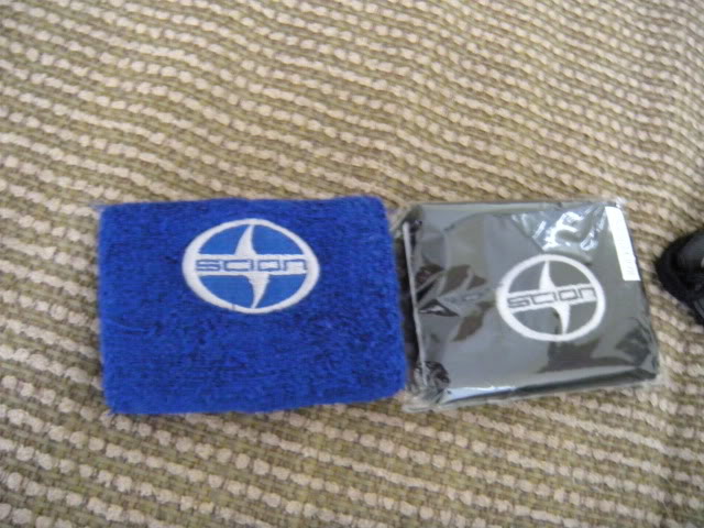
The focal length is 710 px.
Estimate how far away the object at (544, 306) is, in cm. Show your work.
Endpoints: (403, 304), (648, 304)
Actual span ~ 8.9 cm
Apparent span = 648 - 403 = 245 px
Distance = focal length * actual span / apparent span = 710 * 8.9 / 245 = 25.8 cm
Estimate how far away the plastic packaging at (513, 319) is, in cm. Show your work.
Endpoints: (408, 306), (648, 306)
Actual span ~ 8.7 cm
Apparent span = 648 - 408 = 240 px
Distance = focal length * actual span / apparent span = 710 * 8.7 / 240 = 25.7 cm
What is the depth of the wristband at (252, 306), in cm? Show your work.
Endpoints: (98, 308), (401, 310)
Actual span ~ 10.4 cm
Apparent span = sqrt((401 - 98)**2 + (310 - 308)**2) = 303 px
Distance = focal length * actual span / apparent span = 710 * 10.4 / 303 = 24.4 cm
